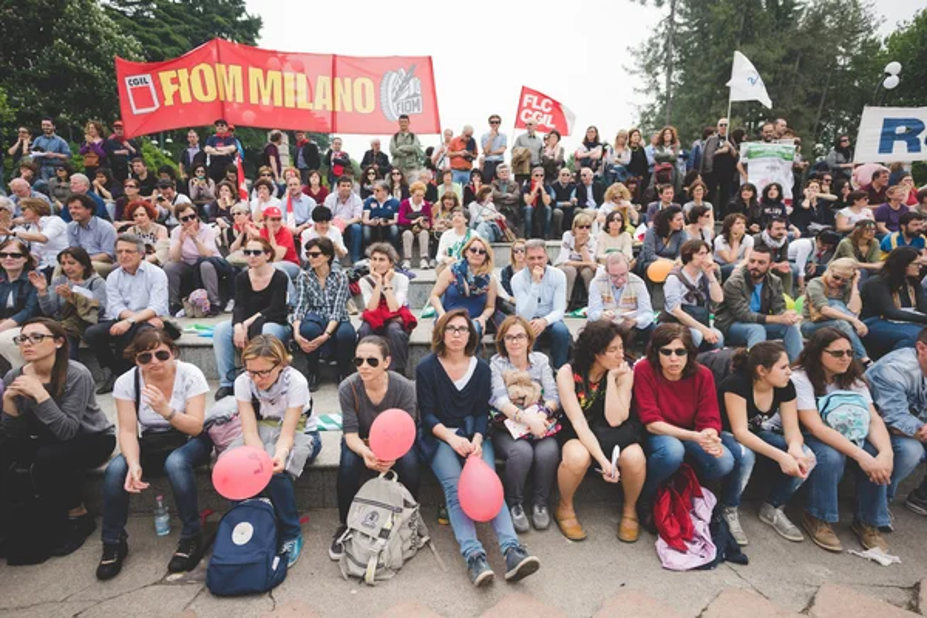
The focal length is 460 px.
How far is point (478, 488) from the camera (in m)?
2.717
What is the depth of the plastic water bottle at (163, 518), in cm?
304.1
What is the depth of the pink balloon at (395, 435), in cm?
281.2
